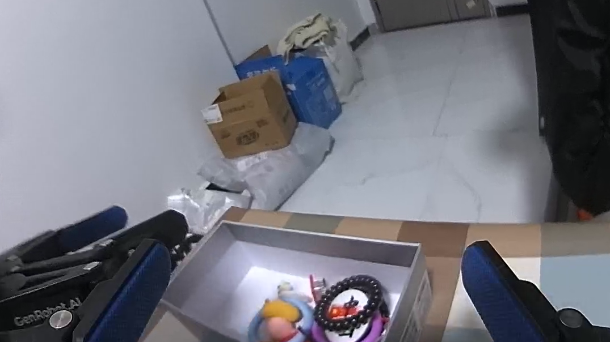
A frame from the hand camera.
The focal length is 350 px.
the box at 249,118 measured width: 292mm
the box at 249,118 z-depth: 1156mm
